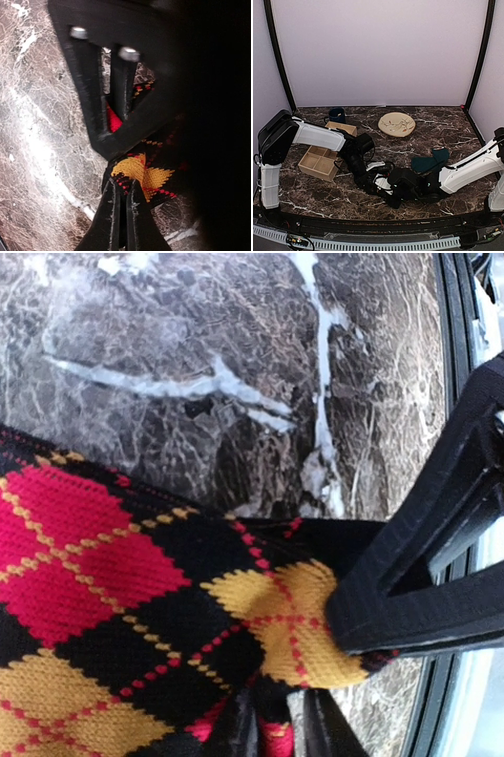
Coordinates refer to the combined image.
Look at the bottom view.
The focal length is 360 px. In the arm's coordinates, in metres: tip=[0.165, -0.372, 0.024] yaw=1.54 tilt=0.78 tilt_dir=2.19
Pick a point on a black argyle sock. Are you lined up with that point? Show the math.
Black argyle sock: at (72, 569)
Going straight down, the gripper lands at: (252, 679)
Offset right in the picture ≈ -0.050 m
Offset up in the picture ≈ 0.039 m
Picture right, in the arm's axes = (cos(yaw), sin(yaw)) = (cos(1.54), sin(1.54)) = (0.031, 1.000)
Picture up, in the arm's axes = (-sin(yaw), cos(yaw)) = (-1.000, 0.031)
Move = offset right × picture right + offset up × picture up = -0.050 × (0.031, 1.000) + 0.039 × (-1.000, 0.031) = (-0.041, -0.049) m
Goal = tip + move = (0.165, -0.372) + (-0.041, -0.049) = (0.124, -0.421) m
Distance to move = √((-0.041)² + (-0.049)²) = 0.064 m
Lined up (within 0.02 m)? 0.064 ≥ 0.02, so no
